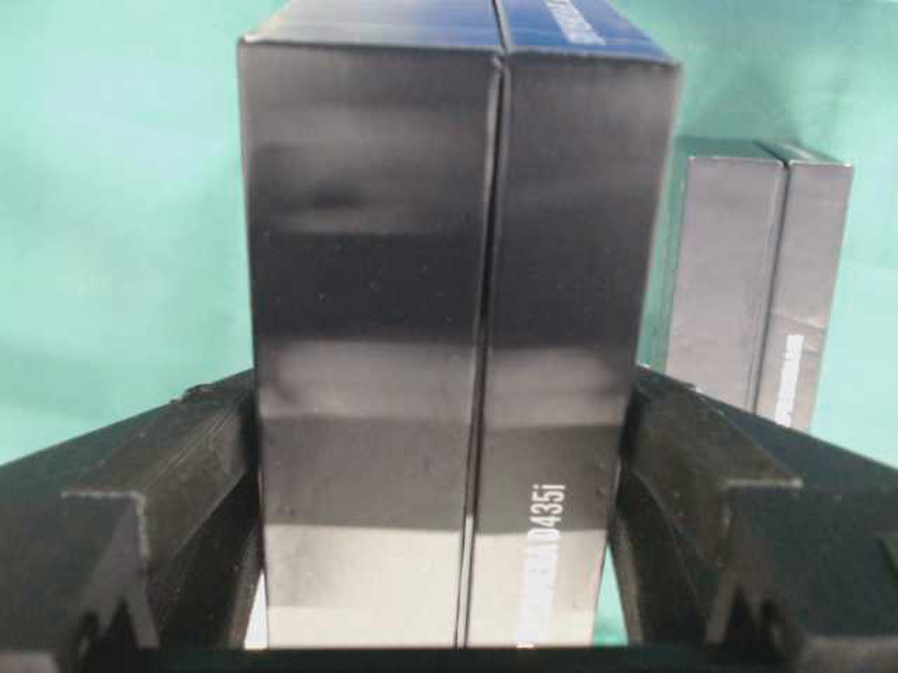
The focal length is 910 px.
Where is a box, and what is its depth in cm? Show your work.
Pixel: (449, 323)
Endpoints: (253, 323), (639, 323)
Size in pixels = 639 - 253 = 386 px
Physical size ≈ 4.7 cm
Distance from the camera = focal length · physical size / size in pixels = 910 · 4.7 / 386 = 11.1 cm
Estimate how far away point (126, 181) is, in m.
0.393
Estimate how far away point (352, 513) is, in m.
0.123
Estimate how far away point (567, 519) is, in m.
0.126
